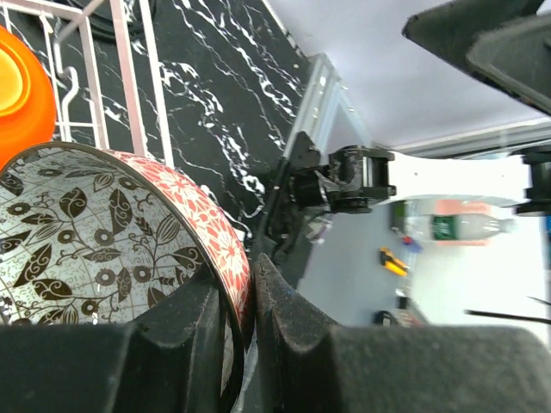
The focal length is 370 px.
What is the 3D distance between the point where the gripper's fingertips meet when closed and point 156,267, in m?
0.044

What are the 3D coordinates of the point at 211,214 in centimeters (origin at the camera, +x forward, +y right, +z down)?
(11.3, -2.0, 0.3)

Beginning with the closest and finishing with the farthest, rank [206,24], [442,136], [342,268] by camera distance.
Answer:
[206,24]
[342,268]
[442,136]

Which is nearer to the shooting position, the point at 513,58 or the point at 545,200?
the point at 513,58

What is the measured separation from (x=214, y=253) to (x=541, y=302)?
2.492 m

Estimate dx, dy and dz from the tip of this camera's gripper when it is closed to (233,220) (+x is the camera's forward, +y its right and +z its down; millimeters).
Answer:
(330, -40, -1)

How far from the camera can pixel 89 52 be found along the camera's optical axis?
0.948 feet

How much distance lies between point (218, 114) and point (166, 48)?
99 mm

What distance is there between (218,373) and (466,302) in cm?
251.3

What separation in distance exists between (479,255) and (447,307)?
0.371 metres

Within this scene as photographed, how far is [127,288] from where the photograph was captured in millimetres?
170

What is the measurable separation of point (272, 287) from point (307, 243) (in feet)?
1.690

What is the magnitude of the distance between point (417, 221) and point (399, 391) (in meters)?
0.996

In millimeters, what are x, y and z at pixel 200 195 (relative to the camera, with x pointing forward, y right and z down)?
(117, -24, -3)

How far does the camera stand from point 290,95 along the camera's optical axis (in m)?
0.618

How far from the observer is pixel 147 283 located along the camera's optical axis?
0.169 metres

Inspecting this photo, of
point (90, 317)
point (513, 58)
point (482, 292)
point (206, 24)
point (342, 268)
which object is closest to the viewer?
point (90, 317)

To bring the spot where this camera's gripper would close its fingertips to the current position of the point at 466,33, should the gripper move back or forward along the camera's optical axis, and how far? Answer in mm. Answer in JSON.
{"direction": "forward", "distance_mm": 108}

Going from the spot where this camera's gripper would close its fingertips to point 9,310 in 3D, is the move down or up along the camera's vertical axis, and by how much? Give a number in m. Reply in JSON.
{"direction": "down", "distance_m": 0.025}

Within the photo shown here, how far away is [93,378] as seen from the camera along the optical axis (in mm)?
29

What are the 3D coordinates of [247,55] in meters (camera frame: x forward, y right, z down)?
(0.538, -0.041, -0.219)

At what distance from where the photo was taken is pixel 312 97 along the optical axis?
2.203 ft

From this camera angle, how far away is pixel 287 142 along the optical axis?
0.596 metres

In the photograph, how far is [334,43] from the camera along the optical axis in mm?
683

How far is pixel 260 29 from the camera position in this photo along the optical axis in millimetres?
568

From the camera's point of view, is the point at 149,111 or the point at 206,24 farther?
the point at 206,24
